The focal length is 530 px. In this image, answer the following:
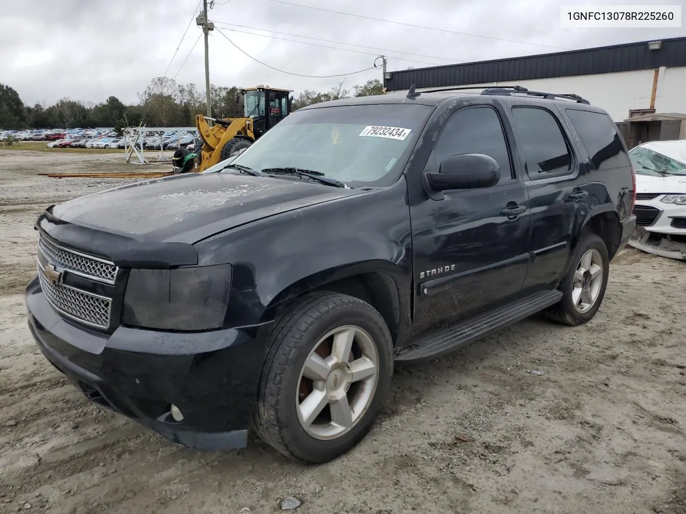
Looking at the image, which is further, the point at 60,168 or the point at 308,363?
the point at 60,168

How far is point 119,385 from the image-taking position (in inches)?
87.0

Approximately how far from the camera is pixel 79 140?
2108 inches

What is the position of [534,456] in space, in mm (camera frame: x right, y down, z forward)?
(987, 1032, 2730)

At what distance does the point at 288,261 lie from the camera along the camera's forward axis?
2324 millimetres

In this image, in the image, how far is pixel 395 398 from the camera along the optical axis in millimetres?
3293

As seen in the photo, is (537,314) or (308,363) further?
(537,314)

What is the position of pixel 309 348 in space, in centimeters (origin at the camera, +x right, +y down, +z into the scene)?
(-15, 41, 237)

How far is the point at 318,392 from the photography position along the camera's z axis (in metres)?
2.53

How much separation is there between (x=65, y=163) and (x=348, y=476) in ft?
89.4

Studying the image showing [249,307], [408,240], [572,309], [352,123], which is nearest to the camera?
[249,307]

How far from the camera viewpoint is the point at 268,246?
7.52ft

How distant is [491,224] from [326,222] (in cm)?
131

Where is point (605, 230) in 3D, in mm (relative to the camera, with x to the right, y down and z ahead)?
(2343, -237, 4719)

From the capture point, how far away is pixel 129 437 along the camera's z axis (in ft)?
9.27

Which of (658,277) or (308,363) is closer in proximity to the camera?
(308,363)

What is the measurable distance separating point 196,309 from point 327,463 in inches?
42.6

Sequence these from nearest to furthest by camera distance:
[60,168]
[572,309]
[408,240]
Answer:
[408,240] < [572,309] < [60,168]

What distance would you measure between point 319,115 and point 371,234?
1481 millimetres

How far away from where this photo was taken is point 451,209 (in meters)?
3.09

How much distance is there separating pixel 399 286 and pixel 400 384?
37.7 inches

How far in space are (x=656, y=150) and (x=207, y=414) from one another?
29.2 feet

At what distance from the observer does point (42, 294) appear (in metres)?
2.82
